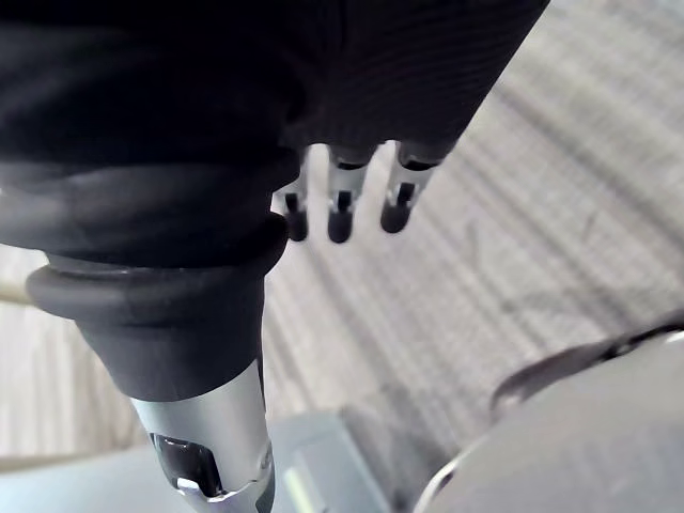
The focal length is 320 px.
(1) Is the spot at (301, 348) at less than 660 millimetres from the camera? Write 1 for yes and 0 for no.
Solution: 1
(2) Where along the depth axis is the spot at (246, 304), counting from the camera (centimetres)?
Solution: approximately 6.8 centimetres
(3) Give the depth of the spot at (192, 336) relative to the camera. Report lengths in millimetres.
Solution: approximately 64 millimetres
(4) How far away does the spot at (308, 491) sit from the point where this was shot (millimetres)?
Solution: approximately 295 millimetres
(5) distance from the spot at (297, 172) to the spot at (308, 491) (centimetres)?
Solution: approximately 31.8 centimetres
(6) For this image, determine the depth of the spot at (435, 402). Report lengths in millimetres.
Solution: approximately 370 millimetres
